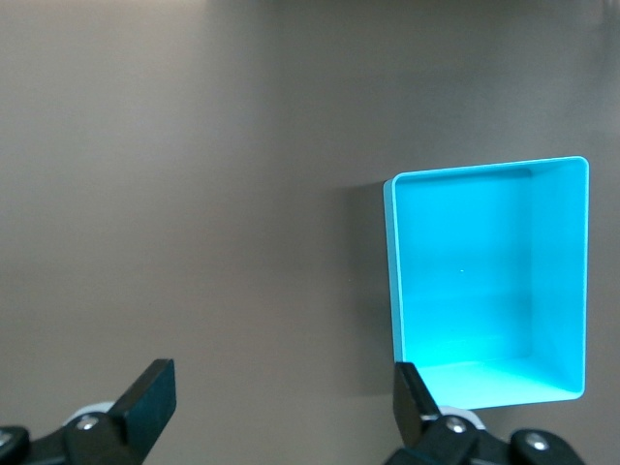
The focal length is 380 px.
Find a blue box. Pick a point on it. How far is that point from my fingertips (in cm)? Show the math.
Where the fingertips would meet: at (287, 370), depth ≈ 16.4 cm
Blue box: at (487, 241), depth ≈ 56.1 cm
Ahead = object depth − fingertip depth = 56.1 − 16.4 = 39.7 cm
Right of the fingertips ≈ 27.4 cm
Down from the fingertips ≈ -4.8 cm
Total distance = √(ahead² + right² + down²) = √(39.7² + 27.4² + (-4.8)²) = 48.5 cm
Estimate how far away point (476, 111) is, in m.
0.532
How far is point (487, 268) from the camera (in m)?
0.567
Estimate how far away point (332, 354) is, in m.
0.582
